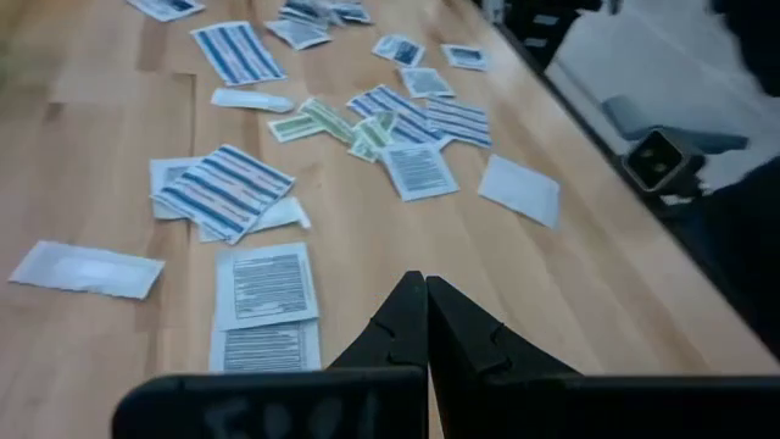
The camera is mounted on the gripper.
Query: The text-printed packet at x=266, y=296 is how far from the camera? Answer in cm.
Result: about 20.6 cm
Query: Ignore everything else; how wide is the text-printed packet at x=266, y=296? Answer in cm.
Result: about 4.8 cm
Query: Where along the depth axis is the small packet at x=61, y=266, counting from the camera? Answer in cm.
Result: about 19.1 cm
